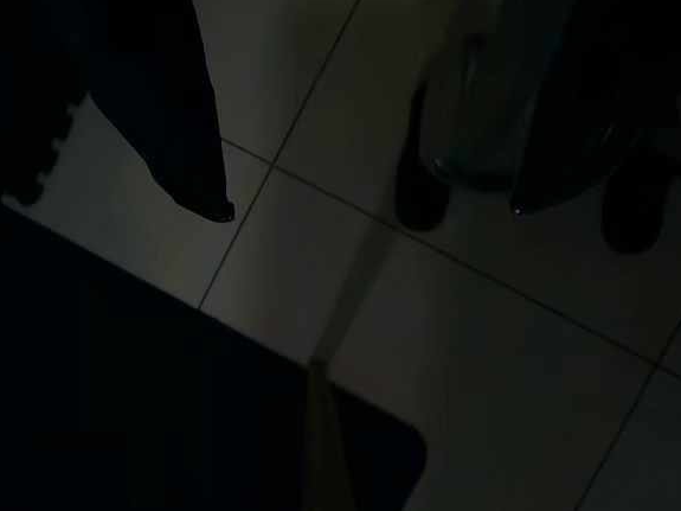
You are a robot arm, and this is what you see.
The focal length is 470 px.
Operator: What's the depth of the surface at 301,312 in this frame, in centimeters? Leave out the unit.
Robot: 65.3
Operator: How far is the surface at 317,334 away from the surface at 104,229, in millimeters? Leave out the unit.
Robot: 343
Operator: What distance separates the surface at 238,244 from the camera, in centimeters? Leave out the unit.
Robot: 66.0
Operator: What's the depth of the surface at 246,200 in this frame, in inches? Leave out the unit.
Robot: 25.9
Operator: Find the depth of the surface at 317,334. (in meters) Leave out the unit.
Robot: 0.651
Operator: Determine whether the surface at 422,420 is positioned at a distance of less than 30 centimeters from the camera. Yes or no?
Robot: No.
